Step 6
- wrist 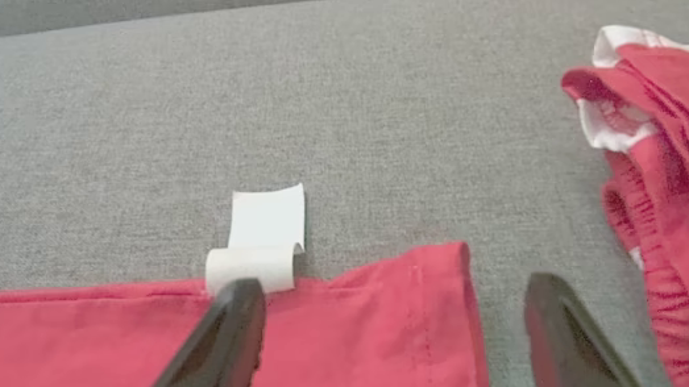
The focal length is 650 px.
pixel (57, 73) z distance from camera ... 30.8 centimetres
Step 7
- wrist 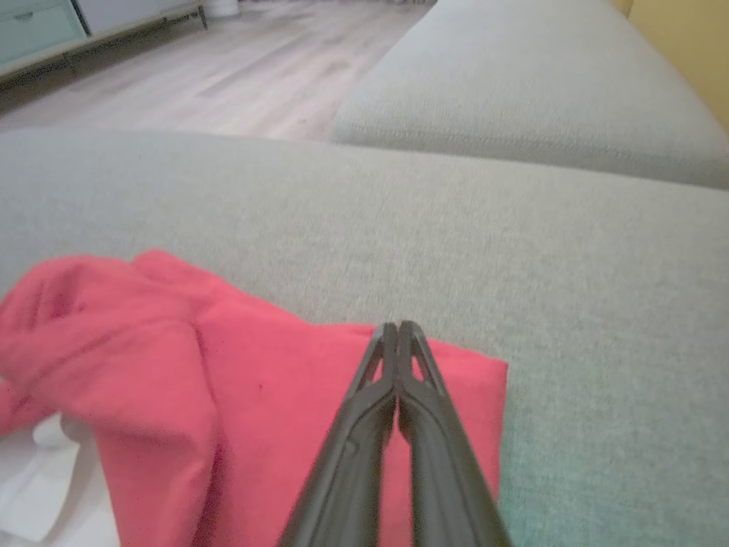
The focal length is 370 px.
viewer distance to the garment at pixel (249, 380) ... 14.5 centimetres
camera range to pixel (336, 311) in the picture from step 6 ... 18.8 centimetres
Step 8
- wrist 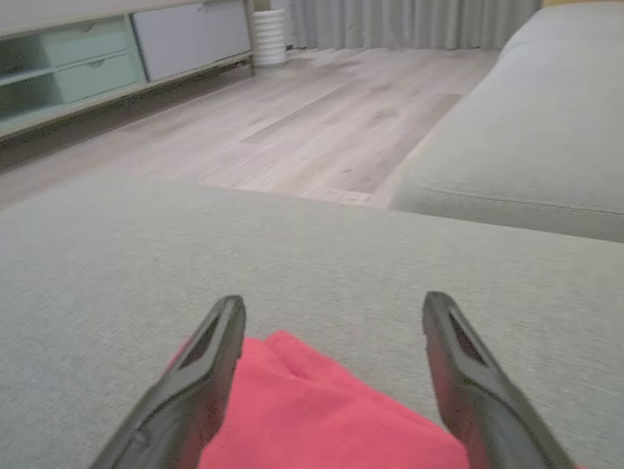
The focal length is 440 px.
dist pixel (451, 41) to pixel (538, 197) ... 332.7 centimetres
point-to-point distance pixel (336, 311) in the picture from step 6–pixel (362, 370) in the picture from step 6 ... 2.0 centimetres
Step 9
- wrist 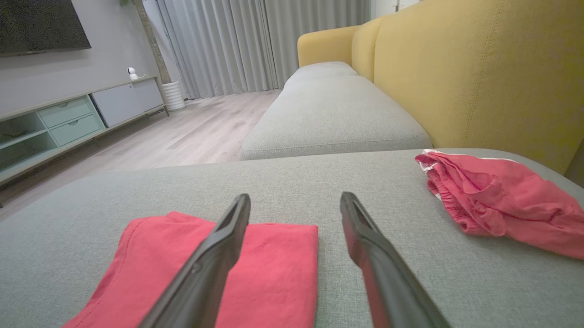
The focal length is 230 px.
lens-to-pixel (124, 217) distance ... 34.3 centimetres
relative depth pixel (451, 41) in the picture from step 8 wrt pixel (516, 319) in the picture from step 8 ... 315.1 centimetres
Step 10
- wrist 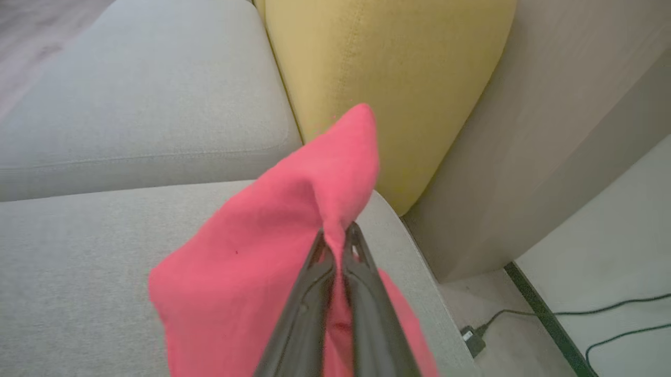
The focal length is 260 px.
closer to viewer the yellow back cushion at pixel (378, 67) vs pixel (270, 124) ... The yellow back cushion at pixel (378, 67)
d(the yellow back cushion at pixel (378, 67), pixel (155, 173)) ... 40.4 centimetres
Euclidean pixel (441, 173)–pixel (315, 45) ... 39.8 centimetres
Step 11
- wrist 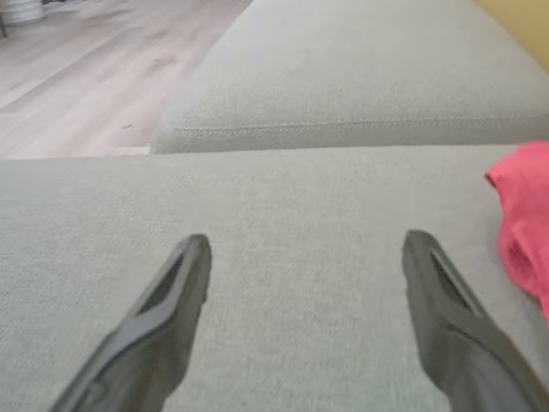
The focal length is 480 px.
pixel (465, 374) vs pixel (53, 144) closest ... Pixel (465, 374)
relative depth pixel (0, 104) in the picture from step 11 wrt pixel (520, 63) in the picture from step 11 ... 119.2 centimetres
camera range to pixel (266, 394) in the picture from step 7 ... 14.0 centimetres
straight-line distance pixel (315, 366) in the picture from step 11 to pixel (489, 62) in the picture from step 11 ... 55.3 centimetres
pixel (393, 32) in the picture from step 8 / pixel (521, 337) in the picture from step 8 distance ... 378.6 centimetres
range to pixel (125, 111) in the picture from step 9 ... 223.7 centimetres
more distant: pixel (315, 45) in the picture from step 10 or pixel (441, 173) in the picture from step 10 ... Pixel (441, 173) in the picture from step 10
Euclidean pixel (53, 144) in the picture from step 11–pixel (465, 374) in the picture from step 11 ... 156.7 centimetres
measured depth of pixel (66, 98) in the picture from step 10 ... 45.1 centimetres
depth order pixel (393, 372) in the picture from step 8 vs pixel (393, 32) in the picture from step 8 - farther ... Pixel (393, 32) in the picture from step 8
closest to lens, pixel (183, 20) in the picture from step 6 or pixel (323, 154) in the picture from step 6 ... Pixel (323, 154) in the picture from step 6
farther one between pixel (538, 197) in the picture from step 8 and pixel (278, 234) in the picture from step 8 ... Pixel (538, 197) in the picture from step 8
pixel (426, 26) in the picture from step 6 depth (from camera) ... 30.9 centimetres
